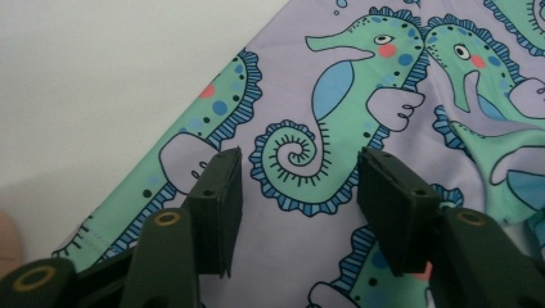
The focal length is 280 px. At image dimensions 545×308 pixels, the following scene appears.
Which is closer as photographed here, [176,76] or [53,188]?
[53,188]

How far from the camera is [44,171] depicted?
11.1 centimetres

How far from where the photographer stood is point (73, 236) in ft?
0.321

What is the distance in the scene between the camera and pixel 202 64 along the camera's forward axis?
0.444ft

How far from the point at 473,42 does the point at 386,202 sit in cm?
11.9

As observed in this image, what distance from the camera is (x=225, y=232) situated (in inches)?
2.84

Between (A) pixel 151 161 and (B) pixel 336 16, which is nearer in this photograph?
(A) pixel 151 161

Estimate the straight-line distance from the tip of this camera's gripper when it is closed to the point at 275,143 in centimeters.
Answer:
1.5

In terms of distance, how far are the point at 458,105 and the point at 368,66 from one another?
0.043 m

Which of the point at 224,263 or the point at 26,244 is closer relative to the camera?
the point at 224,263

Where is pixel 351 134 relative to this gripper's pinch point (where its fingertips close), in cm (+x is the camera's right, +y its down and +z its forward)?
(2.4, -1.6, 0.6)

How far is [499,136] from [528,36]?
8.3cm

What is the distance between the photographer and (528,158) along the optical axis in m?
0.100

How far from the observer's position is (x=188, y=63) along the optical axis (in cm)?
13.5

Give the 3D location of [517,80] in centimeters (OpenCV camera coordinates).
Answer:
(12.1, -3.7, 13.7)

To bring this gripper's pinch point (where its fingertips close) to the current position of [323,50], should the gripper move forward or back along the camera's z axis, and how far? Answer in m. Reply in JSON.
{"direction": "forward", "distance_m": 0.027}

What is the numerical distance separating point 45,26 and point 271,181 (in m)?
0.142

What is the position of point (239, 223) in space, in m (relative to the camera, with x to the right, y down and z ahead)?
(-0.010, 0.022, 0.088)

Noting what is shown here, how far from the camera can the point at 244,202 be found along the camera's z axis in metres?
0.096

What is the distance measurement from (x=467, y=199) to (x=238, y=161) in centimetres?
7.3

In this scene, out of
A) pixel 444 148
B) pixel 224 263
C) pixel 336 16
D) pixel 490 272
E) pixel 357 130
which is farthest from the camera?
pixel 336 16

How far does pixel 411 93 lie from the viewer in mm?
124

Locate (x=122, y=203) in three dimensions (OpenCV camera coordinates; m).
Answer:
(-0.056, 0.018, 0.103)

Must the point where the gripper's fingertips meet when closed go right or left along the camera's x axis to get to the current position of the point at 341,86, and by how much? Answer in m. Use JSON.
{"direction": "right", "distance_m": 0.022}

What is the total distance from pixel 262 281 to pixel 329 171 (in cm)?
4.8

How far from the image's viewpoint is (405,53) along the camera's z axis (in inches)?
5.34

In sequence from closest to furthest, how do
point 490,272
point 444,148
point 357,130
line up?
1. point 490,272
2. point 444,148
3. point 357,130
